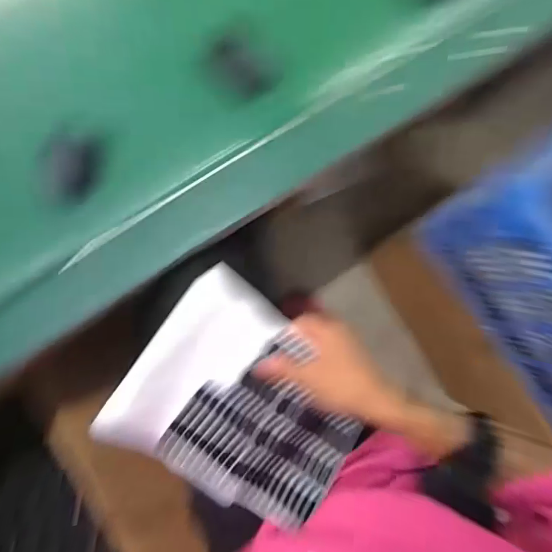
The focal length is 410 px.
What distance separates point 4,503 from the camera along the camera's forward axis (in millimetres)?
800

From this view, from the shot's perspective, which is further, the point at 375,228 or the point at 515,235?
the point at 375,228

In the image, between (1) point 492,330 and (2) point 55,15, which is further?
(1) point 492,330

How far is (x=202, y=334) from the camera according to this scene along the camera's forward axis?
0.40m

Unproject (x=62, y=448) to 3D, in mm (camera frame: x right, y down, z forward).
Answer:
(-345, 279, 658)

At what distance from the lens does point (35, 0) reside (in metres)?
0.49

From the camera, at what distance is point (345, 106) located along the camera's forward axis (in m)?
0.75

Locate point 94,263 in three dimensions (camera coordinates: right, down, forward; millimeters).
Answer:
(-287, -19, 644)

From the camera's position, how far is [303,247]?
1.22 m

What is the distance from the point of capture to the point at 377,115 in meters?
0.75

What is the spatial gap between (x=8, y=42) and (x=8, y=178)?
0.504 feet

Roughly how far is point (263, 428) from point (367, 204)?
0.85 metres

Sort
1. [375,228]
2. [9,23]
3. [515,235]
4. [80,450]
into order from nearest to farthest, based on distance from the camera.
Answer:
[9,23], [515,235], [80,450], [375,228]

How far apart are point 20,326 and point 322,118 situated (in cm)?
60.2

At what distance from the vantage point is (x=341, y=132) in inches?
30.58

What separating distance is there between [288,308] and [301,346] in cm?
79.2

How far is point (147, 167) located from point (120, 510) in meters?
0.59

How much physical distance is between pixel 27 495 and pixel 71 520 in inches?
4.00

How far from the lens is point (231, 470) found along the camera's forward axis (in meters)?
0.43

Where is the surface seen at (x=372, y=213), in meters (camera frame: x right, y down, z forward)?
(0.271, -0.175, 1.138)

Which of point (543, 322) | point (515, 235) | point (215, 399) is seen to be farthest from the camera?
point (543, 322)

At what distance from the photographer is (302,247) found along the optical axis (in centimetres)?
121.6

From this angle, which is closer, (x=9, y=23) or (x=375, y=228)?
(x=9, y=23)
